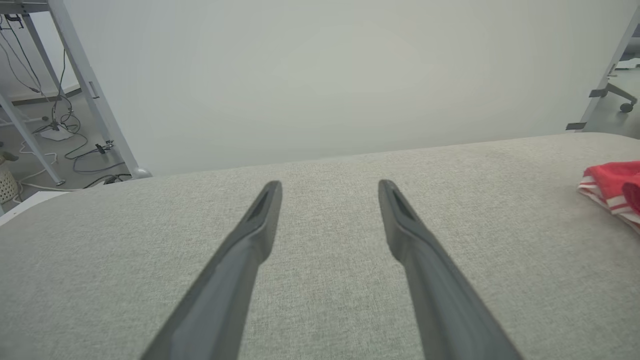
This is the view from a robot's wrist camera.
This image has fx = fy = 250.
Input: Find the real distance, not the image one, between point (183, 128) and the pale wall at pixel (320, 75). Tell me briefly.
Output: Just about 0.334 m.
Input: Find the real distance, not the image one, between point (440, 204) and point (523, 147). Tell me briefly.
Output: Just about 0.254 m.
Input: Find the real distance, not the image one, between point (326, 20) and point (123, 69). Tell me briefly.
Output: Just about 0.416 m.
